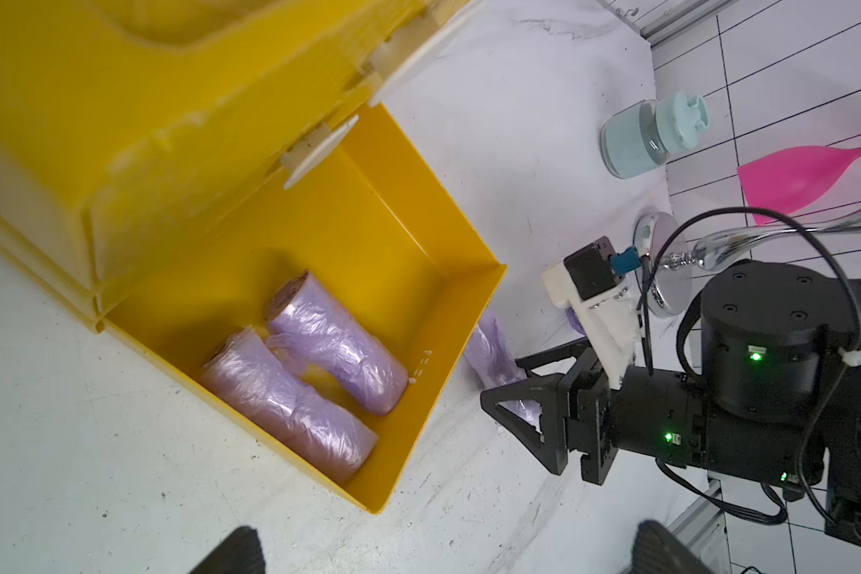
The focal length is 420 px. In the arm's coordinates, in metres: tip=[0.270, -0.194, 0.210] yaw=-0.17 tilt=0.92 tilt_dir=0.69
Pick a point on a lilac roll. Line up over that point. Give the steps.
Lilac roll: at (246, 377)
Where the gripper would land: (216, 446)
Error right in the image ≈ 0.002 m
Error up in the image ≈ 0.036 m
Image right, in the arm's axes = (cos(yaw), sin(yaw)) = (cos(-0.17), sin(-0.17)) = (0.986, -0.169)
Image up, in the arm's axes = (-sin(yaw), cos(yaw)) = (0.169, 0.986)
Move = error right × image right + error up × image up = 0.002 × (0.986, -0.169) + 0.036 × (0.169, 0.986) = (0.008, 0.035) m
New position = tip + move = (0.270, -0.194) + (0.008, 0.035) = (0.278, -0.159) m
Length of the move = √(0.008² + 0.035²) = 0.036 m
Lined up before the move (within 0.02 m)? 0.036 ≥ 0.02, so no
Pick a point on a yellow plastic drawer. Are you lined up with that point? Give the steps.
Yellow plastic drawer: at (369, 222)
Where the gripper would land: (216, 446)
Error right in the image ≈ 0.092 m
Error up in the image ≈ 0.147 m
Image right, in the arm's axes = (cos(yaw), sin(yaw)) = (cos(-0.17), sin(-0.17)) = (0.986, -0.169)
Image up, in the arm's axes = (-sin(yaw), cos(yaw)) = (0.169, 0.986)
Move = error right × image right + error up × image up = 0.092 × (0.986, -0.169) + 0.147 × (0.169, 0.986) = (0.116, 0.129) m
New position = tip + move = (0.270, -0.194) + (0.116, 0.129) = (0.386, -0.065) m
Length of the move = √(0.116² + 0.129²) = 0.173 m
Lined up (within 0.02 m)? 0.173 ≥ 0.02, so no
